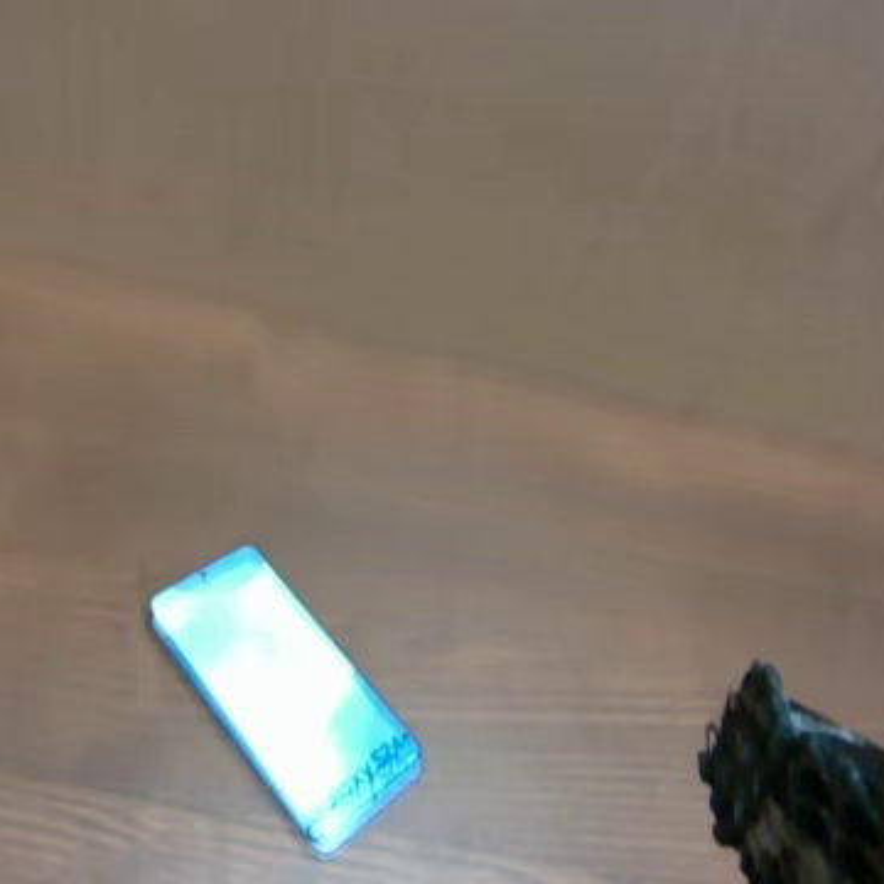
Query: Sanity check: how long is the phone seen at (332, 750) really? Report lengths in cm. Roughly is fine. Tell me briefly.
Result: At its longest, the phone seen at (332, 750) measures roughly 16 centimeters.
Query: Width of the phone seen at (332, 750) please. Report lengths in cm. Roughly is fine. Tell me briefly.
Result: The breadth of the phone seen at (332, 750) is about 7 centimeters.
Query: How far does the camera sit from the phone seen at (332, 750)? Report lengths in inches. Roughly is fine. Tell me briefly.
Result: Relative to the camera, the phone seen at (332, 750) sits at a depth of 16 inches.
